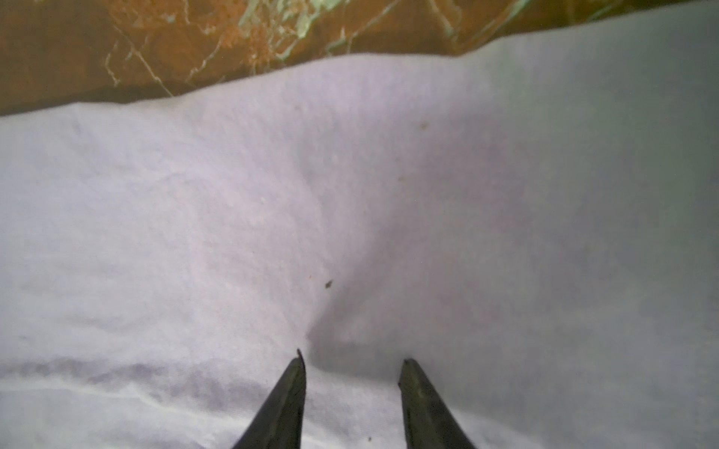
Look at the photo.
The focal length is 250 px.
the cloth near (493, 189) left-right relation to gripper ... right
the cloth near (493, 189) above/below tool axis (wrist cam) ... up: 6.0 centimeters
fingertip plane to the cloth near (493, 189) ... 1.8 centimeters
